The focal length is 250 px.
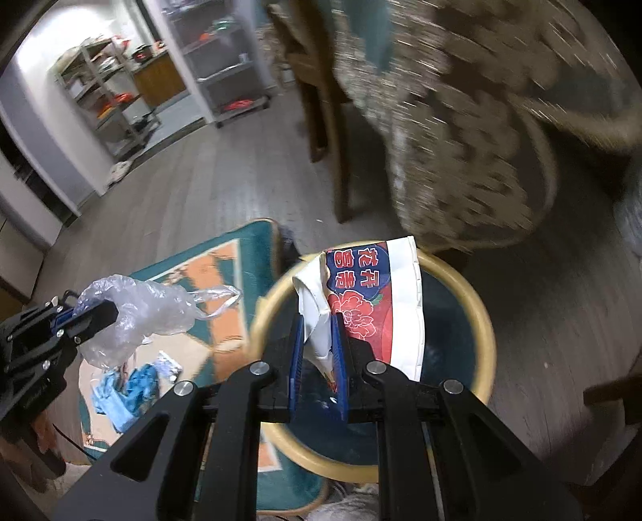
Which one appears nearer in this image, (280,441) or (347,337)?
(347,337)

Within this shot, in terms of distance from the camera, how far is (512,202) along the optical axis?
0.443 ft

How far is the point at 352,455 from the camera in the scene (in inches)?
7.21

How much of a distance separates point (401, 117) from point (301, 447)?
0.299 m

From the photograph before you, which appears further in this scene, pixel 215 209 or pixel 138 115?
pixel 138 115

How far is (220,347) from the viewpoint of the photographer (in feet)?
0.960

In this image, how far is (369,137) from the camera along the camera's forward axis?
83.2 centimetres

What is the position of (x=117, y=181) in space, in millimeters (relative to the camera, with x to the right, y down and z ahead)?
(-1563, -635, 1377)

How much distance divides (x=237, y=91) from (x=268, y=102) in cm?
21.5

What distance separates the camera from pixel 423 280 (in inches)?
10.73

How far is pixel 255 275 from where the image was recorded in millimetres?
337

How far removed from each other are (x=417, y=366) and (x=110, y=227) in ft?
5.149

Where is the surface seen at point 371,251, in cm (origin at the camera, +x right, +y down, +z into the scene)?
(3.2, -0.7, 14.5)

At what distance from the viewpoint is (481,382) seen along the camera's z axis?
0.587 ft

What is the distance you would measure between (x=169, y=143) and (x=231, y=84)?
64.8 centimetres

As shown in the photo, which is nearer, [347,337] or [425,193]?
[347,337]

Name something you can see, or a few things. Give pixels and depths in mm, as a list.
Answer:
- bag [137, 309]: 133 mm
- foil packet [169, 365]: 295 mm
- bin [486, 321]: 205 mm

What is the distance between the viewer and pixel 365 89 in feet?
0.668
